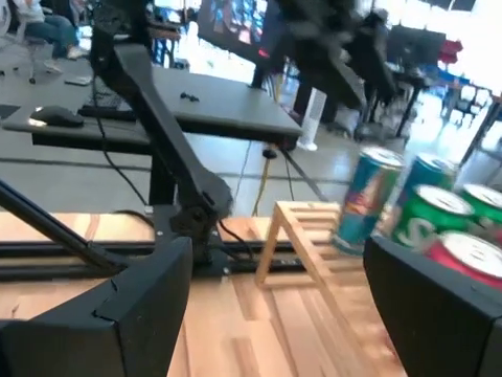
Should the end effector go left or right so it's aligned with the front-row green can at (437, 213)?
Right!

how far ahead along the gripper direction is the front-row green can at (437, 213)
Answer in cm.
Something like 19.9 cm.

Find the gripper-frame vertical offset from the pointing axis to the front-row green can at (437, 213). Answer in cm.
The gripper should go 7.8 cm down.

